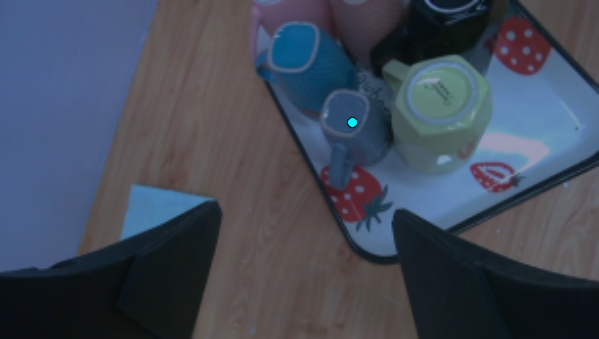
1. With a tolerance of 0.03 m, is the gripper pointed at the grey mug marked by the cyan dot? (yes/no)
no
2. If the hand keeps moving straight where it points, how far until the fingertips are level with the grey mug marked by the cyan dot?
0.122 m
